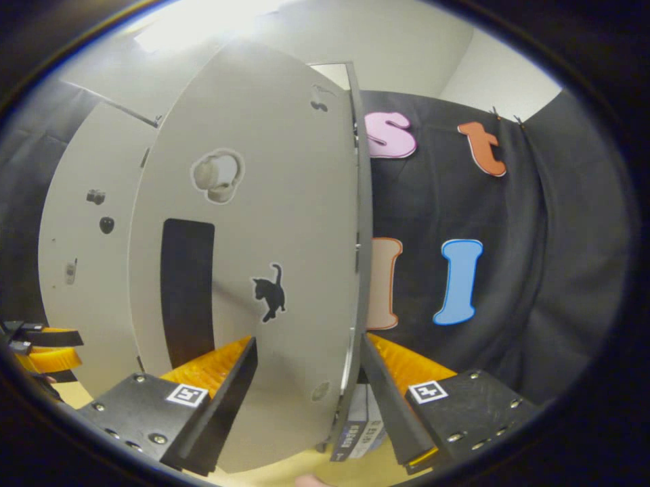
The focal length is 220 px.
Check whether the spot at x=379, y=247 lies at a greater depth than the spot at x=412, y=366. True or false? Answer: true
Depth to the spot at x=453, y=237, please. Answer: Roughly 23.0 in.
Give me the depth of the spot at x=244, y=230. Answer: The depth is 6.8 in.
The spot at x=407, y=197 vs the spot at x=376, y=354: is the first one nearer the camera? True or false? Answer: false
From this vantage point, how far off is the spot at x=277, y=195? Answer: Roughly 7.9 in.
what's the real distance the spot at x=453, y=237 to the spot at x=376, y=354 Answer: 23.7 in or so.
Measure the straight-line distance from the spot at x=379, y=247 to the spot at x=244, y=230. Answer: approx 19.6 in
